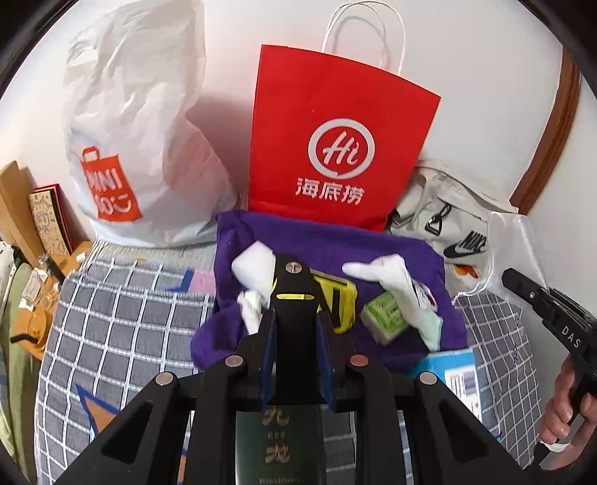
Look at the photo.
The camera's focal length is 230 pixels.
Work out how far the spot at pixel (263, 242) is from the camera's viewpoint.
~33.2 centimetres.
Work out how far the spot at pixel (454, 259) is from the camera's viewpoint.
~38.1 centimetres.
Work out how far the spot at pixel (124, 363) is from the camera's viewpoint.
~18.9 centimetres.
